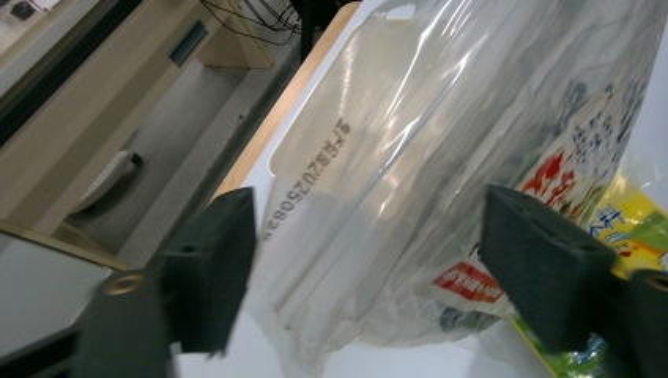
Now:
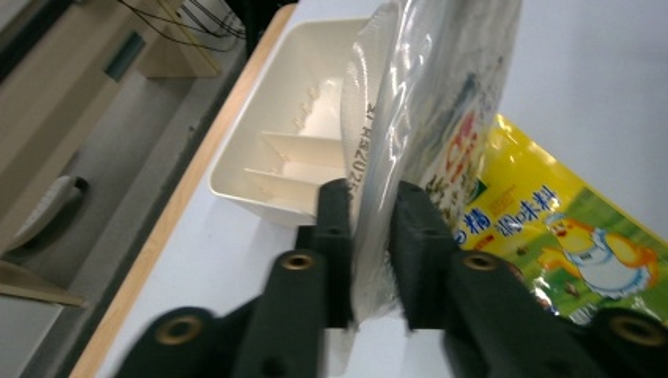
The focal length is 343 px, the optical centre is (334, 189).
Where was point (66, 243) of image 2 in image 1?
[119, 213]
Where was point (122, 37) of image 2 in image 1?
[188, 24]
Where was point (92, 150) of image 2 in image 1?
[148, 129]
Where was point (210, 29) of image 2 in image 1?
[268, 22]
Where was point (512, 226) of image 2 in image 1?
hidden
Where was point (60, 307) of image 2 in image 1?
[109, 271]
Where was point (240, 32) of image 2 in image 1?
[296, 27]
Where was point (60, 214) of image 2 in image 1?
[116, 186]
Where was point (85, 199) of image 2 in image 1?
[139, 174]
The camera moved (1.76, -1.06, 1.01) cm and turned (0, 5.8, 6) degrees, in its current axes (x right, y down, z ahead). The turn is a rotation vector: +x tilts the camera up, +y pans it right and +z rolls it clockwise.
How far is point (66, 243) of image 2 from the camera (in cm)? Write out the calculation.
Match in image 1: (119, 213)
Lens distortion: small
With the camera's turn undone = (119, 213) rotated by (0, -5.8, -6) degrees = (71, 241)
Disparity in x = 71 - 66 = 5 px, too small to triangulate
Depth ≈ 148.6 cm
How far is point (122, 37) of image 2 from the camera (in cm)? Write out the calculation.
Match in image 1: (188, 24)
Lens distortion: small
With the camera's turn undone = (188, 24) rotated by (0, -5.8, -6) degrees = (127, 34)
Disparity in x = 127 - 122 = 5 px, too small to triangulate
Depth ≈ 130.0 cm
